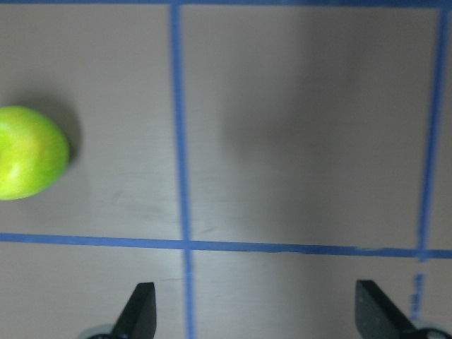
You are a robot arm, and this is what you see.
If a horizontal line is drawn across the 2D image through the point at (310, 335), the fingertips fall above it.
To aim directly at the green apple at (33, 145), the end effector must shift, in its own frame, up.
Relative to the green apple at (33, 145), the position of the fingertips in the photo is lower.
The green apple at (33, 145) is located 0.236m from the end effector's fingertips.
